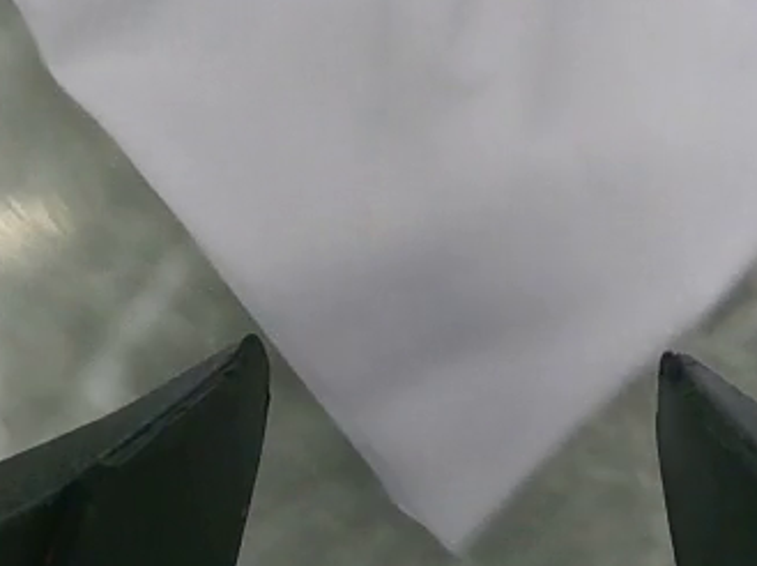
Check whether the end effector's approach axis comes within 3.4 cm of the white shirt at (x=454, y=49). No
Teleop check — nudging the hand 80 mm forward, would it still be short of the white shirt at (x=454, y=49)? Yes
